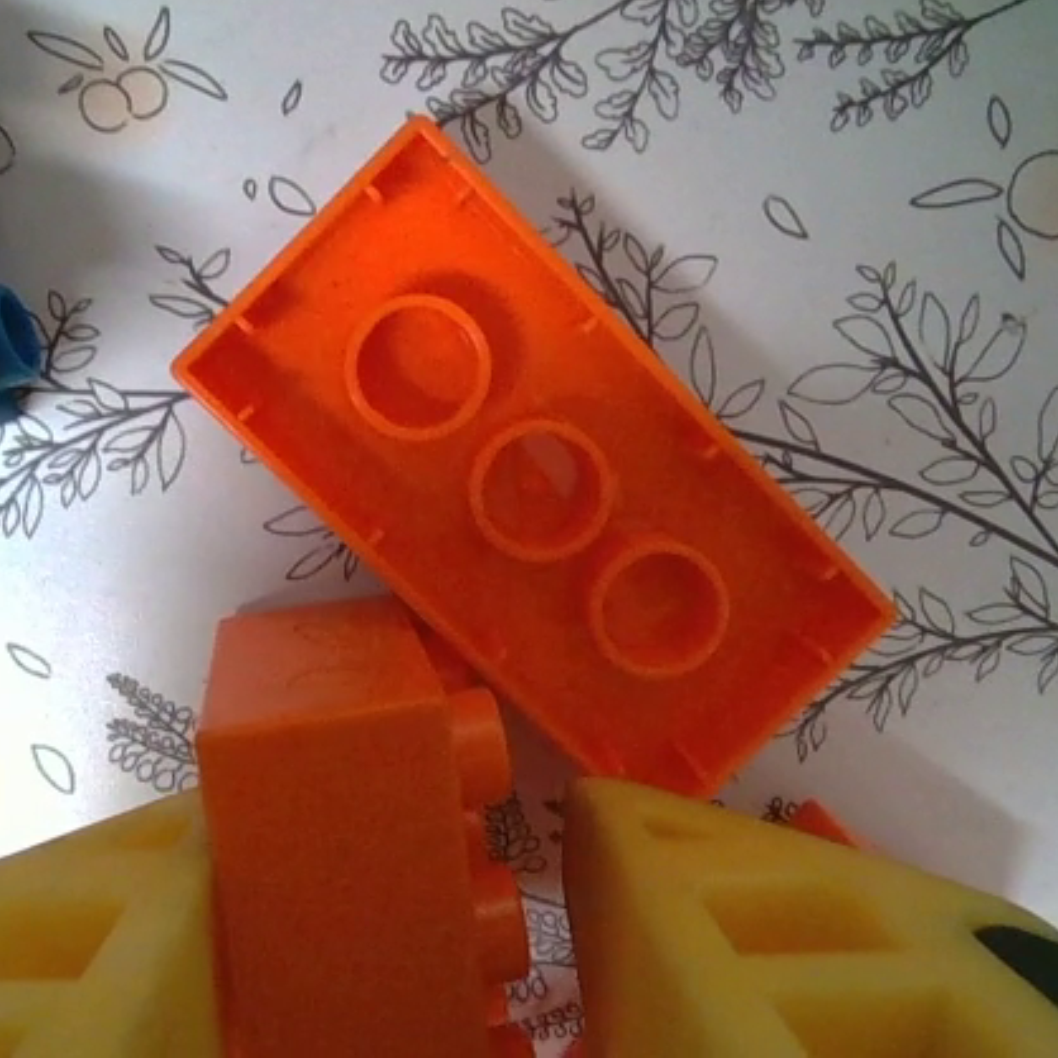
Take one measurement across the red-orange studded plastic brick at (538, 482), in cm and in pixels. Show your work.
Physical size: about 6.2 cm
Endpoints: (297, 241), (780, 724)
Size in pixels = sqrt((780 - 297)^2 + (724 - 241)^2) = 683 px
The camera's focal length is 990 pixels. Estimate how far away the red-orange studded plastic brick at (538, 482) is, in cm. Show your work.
Depth = focal length * physical size / size in pixels = 990 * 6.2 / 683 = 9.0 cm
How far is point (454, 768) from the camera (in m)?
0.073
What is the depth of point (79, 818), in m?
0.106
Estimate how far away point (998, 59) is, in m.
0.099
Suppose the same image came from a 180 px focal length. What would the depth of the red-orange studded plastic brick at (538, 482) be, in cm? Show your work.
Depth = focal length * physical size / size in pixels = 180 * 6.2 / 683 = 1.6 cm
